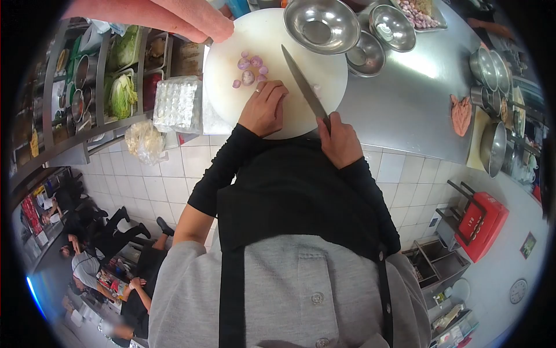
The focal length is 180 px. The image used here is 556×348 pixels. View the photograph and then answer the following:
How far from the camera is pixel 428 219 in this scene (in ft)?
6.01

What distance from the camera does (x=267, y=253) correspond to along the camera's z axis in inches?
7.66

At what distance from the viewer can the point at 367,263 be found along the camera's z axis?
0.19 metres

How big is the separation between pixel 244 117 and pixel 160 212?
6.610ft

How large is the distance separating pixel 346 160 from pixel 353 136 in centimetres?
5.2

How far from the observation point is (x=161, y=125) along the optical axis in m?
0.89

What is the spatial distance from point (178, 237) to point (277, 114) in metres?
0.35

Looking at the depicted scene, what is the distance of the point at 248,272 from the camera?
0.17 m

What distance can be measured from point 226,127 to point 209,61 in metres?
0.22

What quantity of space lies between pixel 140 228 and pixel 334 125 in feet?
9.18

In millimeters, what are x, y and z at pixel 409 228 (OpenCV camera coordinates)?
(1704, 676, 1878)

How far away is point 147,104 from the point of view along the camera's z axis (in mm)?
957

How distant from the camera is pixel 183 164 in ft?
4.91

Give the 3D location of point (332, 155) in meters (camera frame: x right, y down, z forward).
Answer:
(0.100, -0.046, 0.345)

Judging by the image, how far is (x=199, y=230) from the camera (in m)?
0.33

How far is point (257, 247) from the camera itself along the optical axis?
20.1 cm

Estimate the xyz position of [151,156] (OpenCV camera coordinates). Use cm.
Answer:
(-83.4, -14.2, 90.3)
